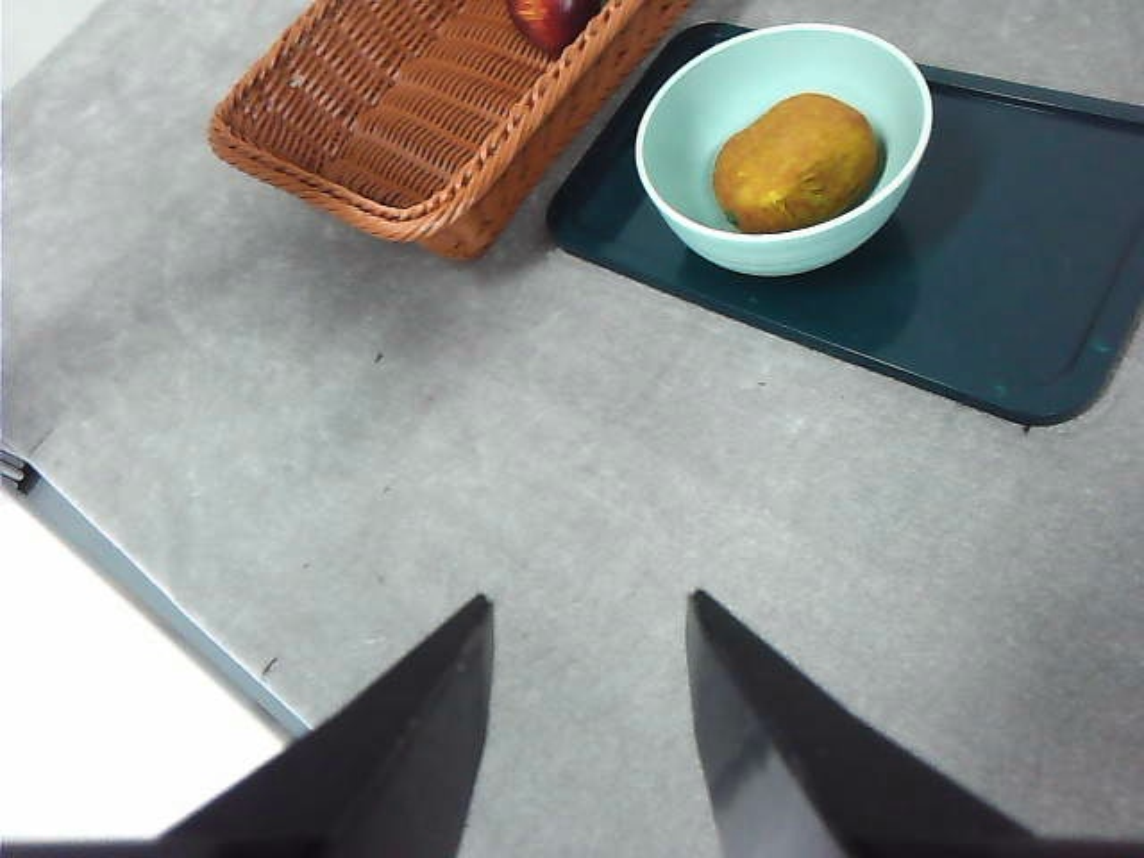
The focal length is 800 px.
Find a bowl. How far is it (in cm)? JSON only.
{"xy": [764, 67], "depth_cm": 37.7}
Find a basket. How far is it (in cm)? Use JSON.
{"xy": [412, 117], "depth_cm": 49.0}
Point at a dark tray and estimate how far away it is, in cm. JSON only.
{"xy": [994, 294], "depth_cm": 34.0}
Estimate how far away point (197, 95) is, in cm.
58.3
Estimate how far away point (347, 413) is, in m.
0.412
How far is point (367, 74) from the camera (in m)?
0.503
